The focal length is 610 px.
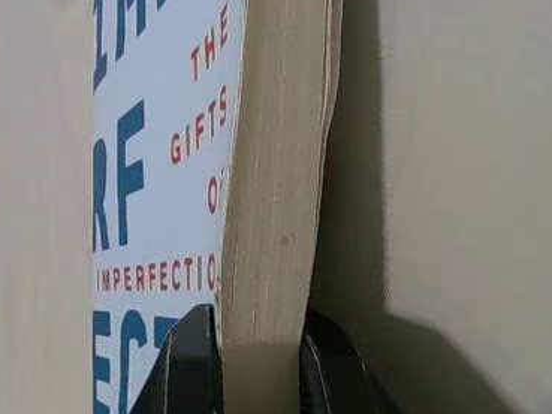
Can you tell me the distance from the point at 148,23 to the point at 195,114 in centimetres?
4.7

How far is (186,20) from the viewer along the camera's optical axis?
129mm

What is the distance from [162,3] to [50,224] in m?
0.196

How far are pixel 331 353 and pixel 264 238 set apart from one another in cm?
1.8

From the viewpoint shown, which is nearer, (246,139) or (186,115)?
(246,139)

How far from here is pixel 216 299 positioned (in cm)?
8.5

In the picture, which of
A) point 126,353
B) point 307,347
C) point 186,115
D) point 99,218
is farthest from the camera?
point 99,218

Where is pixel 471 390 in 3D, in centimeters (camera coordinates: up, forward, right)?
(-2.6, 8.8, 2.7)

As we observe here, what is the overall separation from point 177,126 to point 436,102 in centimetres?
6.0

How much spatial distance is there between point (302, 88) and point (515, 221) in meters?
0.034

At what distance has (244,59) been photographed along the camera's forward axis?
8.8 cm

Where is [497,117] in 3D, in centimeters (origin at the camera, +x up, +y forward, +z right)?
(1.2, 8.7, 2.9)

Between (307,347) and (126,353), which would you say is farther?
(126,353)

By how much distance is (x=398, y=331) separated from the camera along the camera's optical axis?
99mm

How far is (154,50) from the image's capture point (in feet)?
0.495

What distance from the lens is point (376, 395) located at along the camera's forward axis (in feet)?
0.250

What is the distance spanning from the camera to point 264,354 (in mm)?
83

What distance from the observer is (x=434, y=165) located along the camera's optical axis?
9.5 centimetres

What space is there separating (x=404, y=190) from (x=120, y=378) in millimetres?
103

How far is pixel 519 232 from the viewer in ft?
0.274

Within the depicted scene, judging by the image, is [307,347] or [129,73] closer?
[307,347]

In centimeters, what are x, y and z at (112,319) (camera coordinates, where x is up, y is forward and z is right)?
(-3.3, 17.5, -4.8)

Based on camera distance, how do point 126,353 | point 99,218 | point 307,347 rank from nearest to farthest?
point 307,347, point 126,353, point 99,218
